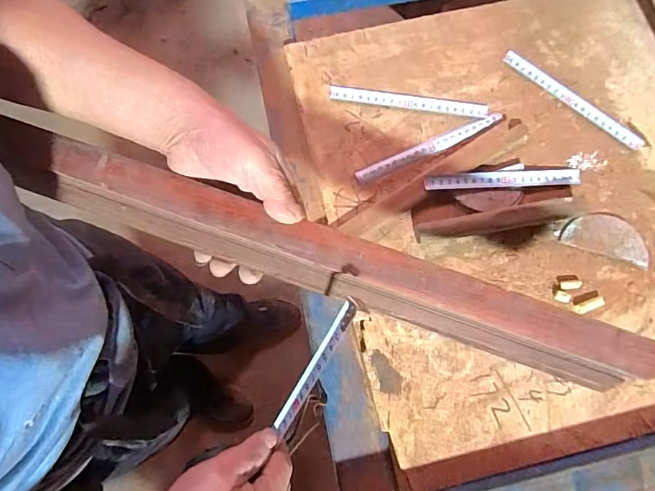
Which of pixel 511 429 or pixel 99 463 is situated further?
pixel 99 463

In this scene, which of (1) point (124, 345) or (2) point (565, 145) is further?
(2) point (565, 145)

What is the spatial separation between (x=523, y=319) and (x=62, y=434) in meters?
0.361

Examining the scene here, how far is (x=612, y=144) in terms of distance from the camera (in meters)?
0.535

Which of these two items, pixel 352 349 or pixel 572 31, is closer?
pixel 352 349

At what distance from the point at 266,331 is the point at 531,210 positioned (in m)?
0.877

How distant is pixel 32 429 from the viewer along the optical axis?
0.990 ft

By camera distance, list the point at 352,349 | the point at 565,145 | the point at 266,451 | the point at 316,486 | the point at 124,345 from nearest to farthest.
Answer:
the point at 266,451, the point at 124,345, the point at 352,349, the point at 565,145, the point at 316,486

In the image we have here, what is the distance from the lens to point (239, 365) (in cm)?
120.9

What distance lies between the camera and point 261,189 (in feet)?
1.087

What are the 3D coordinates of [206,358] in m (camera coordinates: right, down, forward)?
(-0.333, 0.311, 1.205)

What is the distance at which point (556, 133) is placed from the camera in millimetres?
543

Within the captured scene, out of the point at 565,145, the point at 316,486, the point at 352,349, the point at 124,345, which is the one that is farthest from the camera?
the point at 316,486

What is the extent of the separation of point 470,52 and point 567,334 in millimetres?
397

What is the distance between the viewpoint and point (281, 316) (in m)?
1.217

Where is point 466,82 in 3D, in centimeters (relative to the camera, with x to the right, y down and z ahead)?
(17.8, -20.9, 56.4)

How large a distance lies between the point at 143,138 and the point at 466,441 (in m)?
0.413

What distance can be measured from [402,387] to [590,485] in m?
0.191

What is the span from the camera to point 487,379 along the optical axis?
1.512 ft

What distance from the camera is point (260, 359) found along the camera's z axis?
1.215 m

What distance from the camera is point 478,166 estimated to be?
519 mm

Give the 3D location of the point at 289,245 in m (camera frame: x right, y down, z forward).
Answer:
(-0.030, 0.000, 0.343)

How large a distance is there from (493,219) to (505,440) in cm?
23.1
